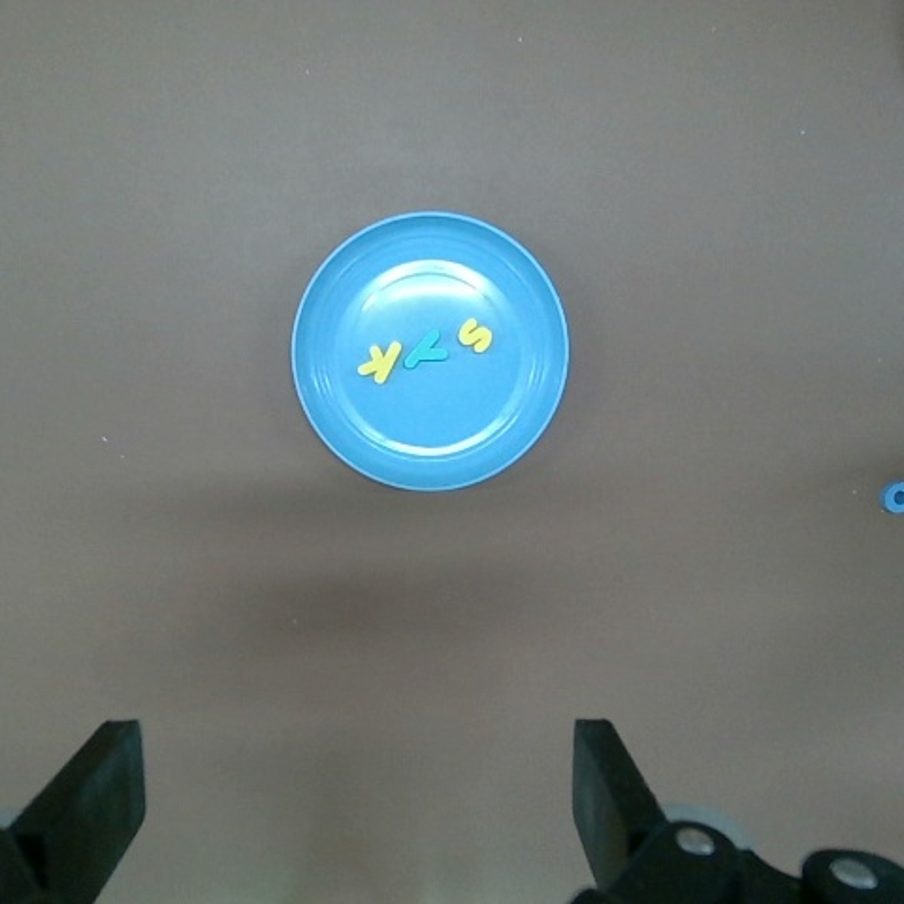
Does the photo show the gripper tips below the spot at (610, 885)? no
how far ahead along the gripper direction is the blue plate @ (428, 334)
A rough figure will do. 0.38 meters
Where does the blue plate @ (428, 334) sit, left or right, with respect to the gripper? right
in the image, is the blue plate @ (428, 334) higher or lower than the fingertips higher
